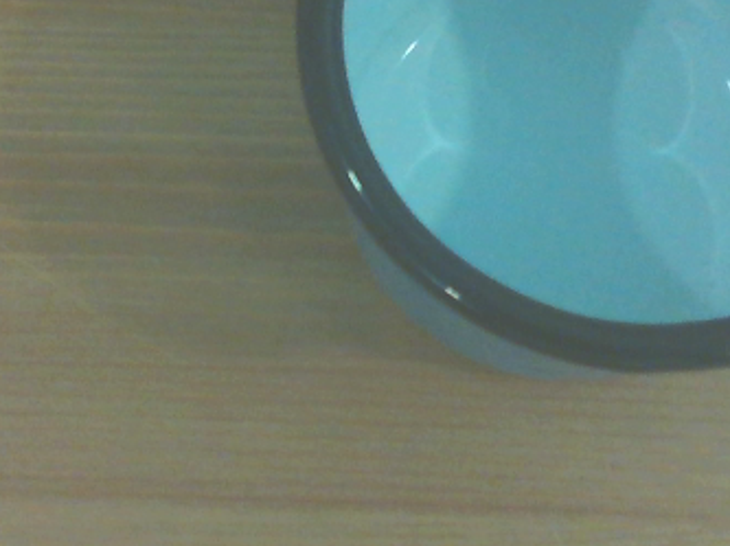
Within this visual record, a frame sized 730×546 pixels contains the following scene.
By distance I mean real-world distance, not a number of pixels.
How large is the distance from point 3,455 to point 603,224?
119 millimetres

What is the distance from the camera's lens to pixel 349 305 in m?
0.248

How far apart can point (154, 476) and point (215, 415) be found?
0.052 feet

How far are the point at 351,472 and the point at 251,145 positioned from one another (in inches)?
2.54

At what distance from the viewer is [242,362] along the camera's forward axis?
0.807ft

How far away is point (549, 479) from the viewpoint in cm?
24.4

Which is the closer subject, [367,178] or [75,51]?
[367,178]

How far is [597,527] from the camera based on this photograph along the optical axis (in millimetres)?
242

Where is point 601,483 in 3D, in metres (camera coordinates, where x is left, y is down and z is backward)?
(-0.043, 0.038, -0.244)

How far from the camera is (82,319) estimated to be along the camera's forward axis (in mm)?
247

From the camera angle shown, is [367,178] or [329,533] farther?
[329,533]

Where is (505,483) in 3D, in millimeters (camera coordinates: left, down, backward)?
(-25, 38, -243)

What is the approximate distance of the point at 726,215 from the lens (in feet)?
0.801

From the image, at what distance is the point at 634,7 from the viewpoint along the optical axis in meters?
0.248

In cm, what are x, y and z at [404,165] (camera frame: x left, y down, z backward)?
(-0.7, -2.0, -24.9)

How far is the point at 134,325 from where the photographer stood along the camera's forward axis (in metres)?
0.247

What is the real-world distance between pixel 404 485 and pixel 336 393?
2.1 centimetres

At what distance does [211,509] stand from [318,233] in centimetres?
5.5

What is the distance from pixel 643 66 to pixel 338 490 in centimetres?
9.6

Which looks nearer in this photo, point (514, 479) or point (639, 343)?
point (639, 343)

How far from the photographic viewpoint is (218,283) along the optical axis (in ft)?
0.814
